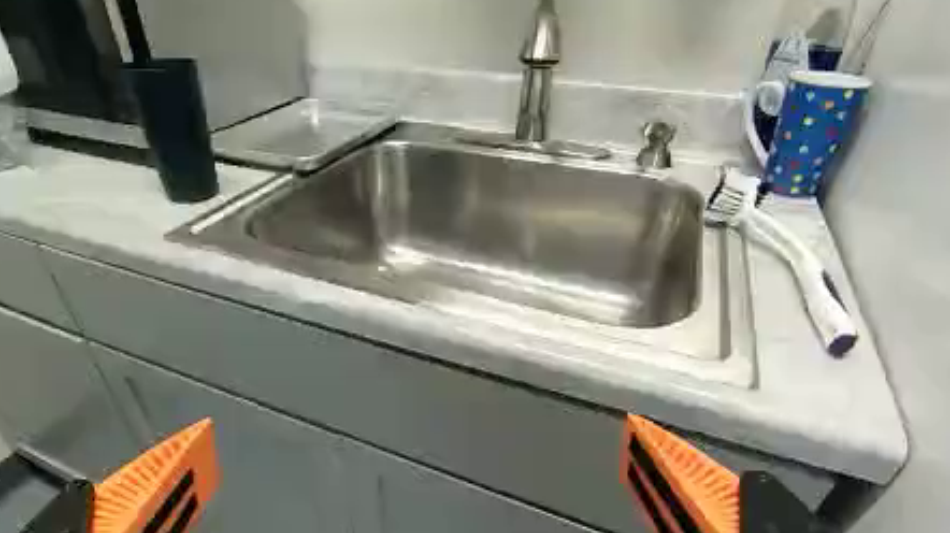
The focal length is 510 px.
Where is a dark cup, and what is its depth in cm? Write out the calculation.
Position in the image: (175, 134)
Edge pixels: (145, 133), (208, 119)
Span in the image = √((208 − 145)² + (133 − 119)²) = 65 px
True span ≈ 7.6 cm
Distance from the camera = focal length × true span / span in the image = 510 × 7.6 / 65 = 59.6 cm
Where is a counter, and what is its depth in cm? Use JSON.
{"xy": [63, 215], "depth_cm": 65.6}
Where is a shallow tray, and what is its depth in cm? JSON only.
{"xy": [312, 130], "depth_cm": 90.6}
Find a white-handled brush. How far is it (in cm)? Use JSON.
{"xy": [802, 265], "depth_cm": 49.1}
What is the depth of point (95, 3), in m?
0.667
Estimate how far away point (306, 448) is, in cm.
68.1
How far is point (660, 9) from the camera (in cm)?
75.3
